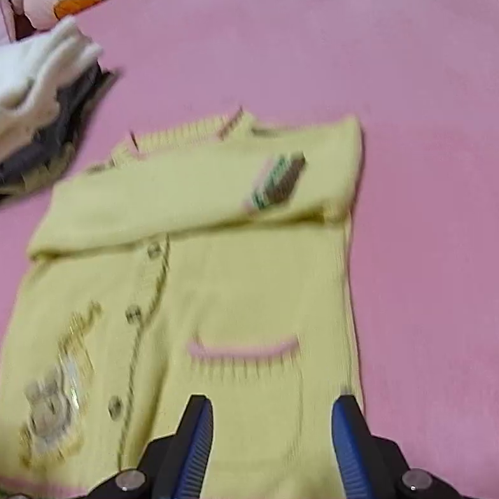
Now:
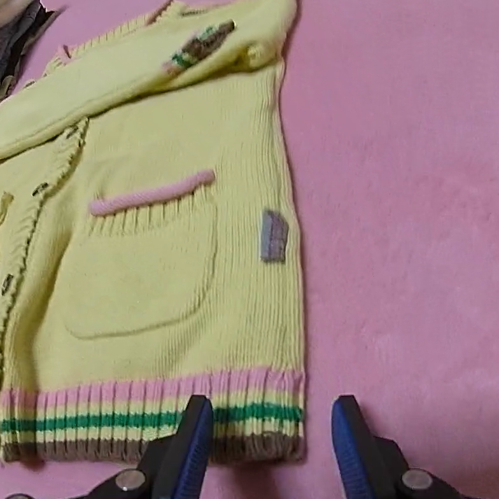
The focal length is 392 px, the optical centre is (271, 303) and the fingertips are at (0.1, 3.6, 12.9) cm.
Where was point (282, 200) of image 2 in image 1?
[352, 375]
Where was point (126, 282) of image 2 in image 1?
[229, 426]
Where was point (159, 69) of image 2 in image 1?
[239, 207]
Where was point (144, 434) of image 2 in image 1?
out of view
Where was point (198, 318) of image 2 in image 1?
[289, 465]
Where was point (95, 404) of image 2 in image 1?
out of view
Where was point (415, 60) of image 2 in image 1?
[463, 235]
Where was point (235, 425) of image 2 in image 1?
out of view
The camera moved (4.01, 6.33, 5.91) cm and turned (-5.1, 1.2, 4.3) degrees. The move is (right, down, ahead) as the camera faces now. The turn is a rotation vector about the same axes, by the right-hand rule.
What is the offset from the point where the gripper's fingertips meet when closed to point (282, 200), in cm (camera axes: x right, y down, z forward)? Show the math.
In image 1: (352, 375)
Lens distortion: small
With the camera's turn undone = (352, 375) rotated by (5.1, -1.2, -4.3) degrees = (346, 333)
Parallax in y = 333 - 200 = 133 px
Pixels from centre = 333 - 303 = 30 px
Depth = (focal length * move down - pixels from centre * move ahead) / parallax = (392 * 6.33 - 30 * 5.91) / 133 = (2481.36 - 177.3) / 133 = 2304.06 / 133 = 17.3 cm
Right of the camera ~ 0.5 cm
Down from the camera ~ -4.7 cm
From the fingertips = (right, down, depth) - fingertips = (0.5, -4.7, 17.3) - (0.1, 3.6, 12.9) = (0.4, -8.3, 4.4) cm
Would closing now pinch that exact spot? no
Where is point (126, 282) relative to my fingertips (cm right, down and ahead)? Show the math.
In image 1: (229, 426)
Lens distortion: too large to triangulate
Depth ~ 16.8 cm
Right of the camera ~ -6.5 cm
Down from the camera ~ -1.0 cm
From the fingertips = (right, down, depth) - fingertips = (-6.5, -1.0, 16.8) - (0.1, 3.6, 12.9) = (-6.6, -4.6, 3.9) cm
Would closing now pinch that exact spot? no
